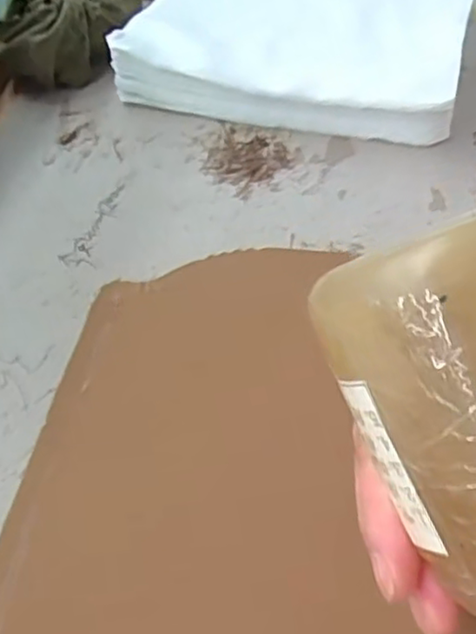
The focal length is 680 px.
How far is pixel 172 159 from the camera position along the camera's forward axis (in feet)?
1.316

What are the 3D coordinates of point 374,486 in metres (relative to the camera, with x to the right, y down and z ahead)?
(0.037, 0.046, 0.178)

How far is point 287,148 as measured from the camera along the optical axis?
1.344 feet

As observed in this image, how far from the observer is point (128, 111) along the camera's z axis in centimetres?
43.7

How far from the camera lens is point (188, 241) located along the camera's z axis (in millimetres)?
351

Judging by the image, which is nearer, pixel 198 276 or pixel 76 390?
pixel 76 390

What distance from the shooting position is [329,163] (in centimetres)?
39.7

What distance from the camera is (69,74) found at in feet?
1.486

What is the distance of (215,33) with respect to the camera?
43.9cm

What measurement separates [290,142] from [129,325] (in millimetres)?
173

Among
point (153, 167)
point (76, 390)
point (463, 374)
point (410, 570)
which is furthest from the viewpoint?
point (153, 167)

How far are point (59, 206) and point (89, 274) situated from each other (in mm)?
56

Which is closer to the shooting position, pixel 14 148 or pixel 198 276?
pixel 198 276

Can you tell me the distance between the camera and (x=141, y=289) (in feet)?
1.076

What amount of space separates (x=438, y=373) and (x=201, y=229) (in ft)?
0.767

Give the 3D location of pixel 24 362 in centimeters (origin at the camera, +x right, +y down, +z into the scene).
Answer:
(-9.1, 2.0, 29.9)

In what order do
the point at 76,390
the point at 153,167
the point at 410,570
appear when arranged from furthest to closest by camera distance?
the point at 153,167 > the point at 76,390 > the point at 410,570

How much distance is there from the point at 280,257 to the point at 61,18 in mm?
223

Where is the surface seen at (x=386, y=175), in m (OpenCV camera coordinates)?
(0.088, -0.083, 0.393)

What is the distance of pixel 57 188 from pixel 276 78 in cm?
17.0

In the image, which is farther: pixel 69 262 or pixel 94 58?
pixel 94 58

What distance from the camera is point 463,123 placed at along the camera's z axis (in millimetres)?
420

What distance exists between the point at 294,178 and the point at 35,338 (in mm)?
171
